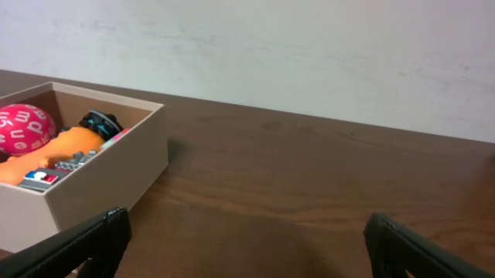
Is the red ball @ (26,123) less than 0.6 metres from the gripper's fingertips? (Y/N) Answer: Y
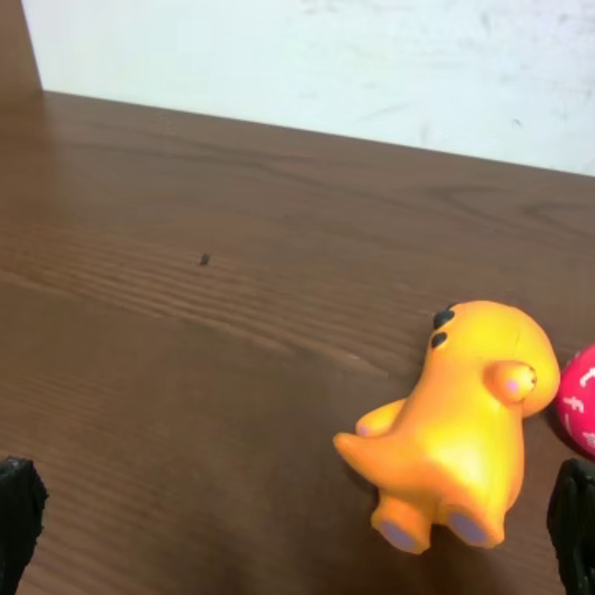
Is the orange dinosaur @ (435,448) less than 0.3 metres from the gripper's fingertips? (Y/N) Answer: Y
